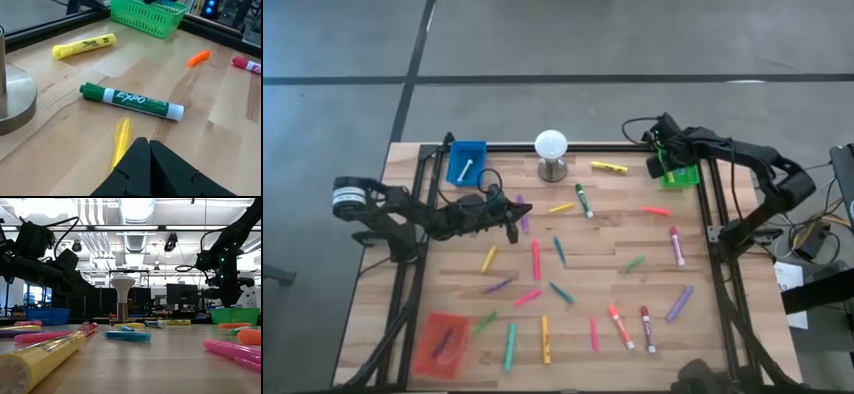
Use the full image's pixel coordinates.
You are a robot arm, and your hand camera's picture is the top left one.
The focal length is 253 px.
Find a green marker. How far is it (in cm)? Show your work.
Position in the image: (133, 102)
Opposite edges: (80, 89), (183, 114)
Size in pixels = √((183 - 80)² + (114 - 89)²) = 106 px
Real size ≈ 12.0 cm
Distance from the camera = focal length × real size / size in pixels = 253 × 12.0 / 106 = 28.6 cm
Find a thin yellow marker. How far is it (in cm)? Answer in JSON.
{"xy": [122, 137], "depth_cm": 24.1}
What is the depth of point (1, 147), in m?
0.21
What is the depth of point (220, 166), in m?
0.25
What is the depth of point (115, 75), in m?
0.35
